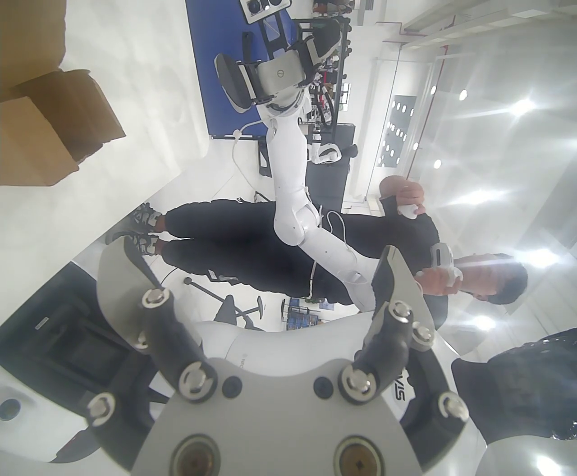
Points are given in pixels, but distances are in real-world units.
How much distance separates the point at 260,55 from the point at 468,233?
571.5 centimetres

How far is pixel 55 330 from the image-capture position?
23.29 inches

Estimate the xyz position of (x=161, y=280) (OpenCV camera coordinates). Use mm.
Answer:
(-843, 301, 1511)

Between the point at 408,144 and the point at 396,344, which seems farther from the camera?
the point at 408,144

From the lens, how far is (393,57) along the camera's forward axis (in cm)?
562.7

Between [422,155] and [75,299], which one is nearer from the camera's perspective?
[75,299]

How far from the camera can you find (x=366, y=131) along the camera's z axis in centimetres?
642.2

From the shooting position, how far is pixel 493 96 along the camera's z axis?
392.2 centimetres

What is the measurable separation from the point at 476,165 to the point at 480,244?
1676 millimetres

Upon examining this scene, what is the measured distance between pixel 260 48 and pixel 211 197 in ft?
5.390

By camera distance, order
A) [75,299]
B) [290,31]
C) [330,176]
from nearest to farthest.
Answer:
[75,299]
[290,31]
[330,176]

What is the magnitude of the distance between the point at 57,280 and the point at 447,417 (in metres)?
0.911

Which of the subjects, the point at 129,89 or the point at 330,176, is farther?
the point at 330,176

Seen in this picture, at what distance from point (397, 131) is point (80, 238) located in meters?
7.770

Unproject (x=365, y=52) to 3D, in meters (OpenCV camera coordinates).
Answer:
(2.343, -5.111, 5.639)

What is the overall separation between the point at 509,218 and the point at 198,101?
213.22 inches

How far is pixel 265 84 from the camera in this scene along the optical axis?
26.9 centimetres

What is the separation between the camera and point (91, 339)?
0.672 metres

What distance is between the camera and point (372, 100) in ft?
19.973

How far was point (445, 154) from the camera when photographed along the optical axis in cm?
518.5

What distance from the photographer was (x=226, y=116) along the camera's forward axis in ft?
2.272

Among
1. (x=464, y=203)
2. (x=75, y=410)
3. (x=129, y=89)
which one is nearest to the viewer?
(x=129, y=89)

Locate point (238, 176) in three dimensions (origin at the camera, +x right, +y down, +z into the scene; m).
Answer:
(-0.526, -0.793, 2.749)
